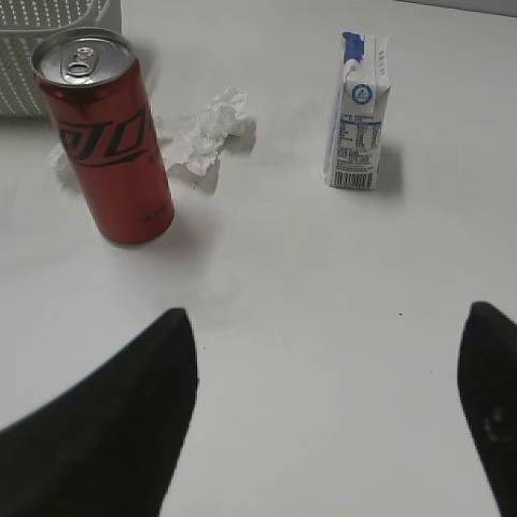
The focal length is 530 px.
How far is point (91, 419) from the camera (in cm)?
7.6
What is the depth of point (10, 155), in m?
0.423
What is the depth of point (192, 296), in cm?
35.5
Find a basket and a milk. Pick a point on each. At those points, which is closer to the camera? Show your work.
Basket: pixel (19, 22), depth ≈ 52.7 cm
Milk: pixel (352, 156), depth ≈ 40.2 cm
Compare the depths: 40.2 < 52.7
Answer: milk
